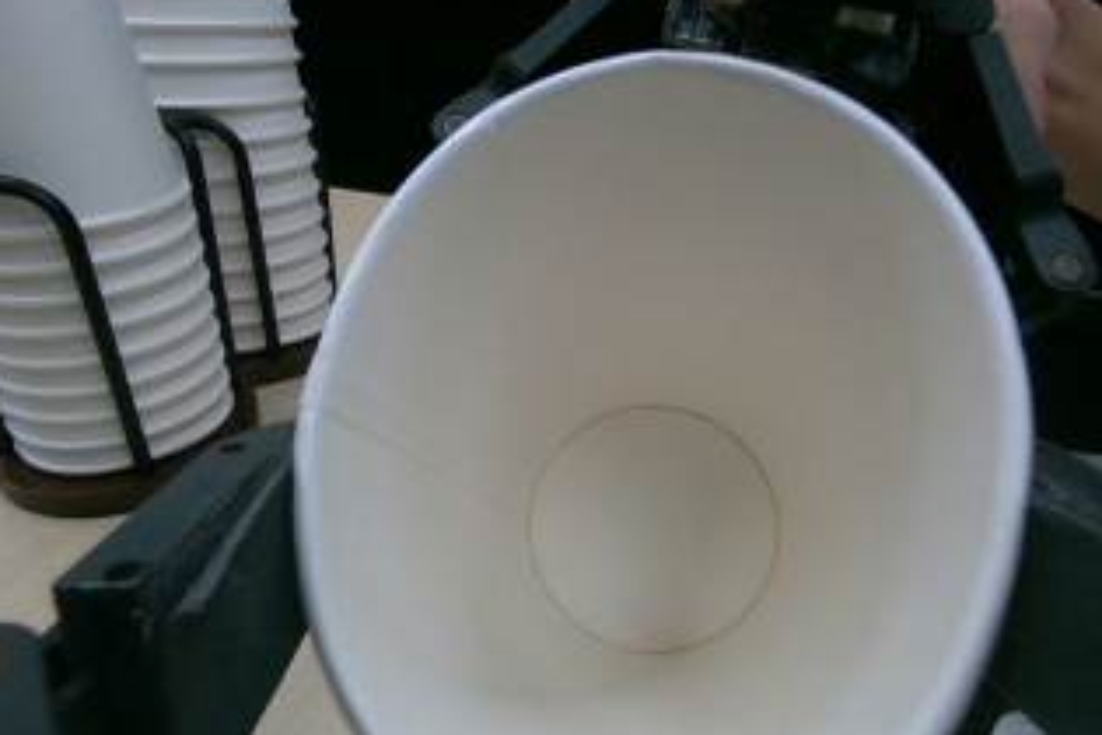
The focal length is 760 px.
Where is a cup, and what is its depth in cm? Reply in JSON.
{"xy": [659, 509], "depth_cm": 13.4}
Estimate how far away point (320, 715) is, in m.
0.21
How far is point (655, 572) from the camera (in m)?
0.13
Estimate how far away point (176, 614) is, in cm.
6.5
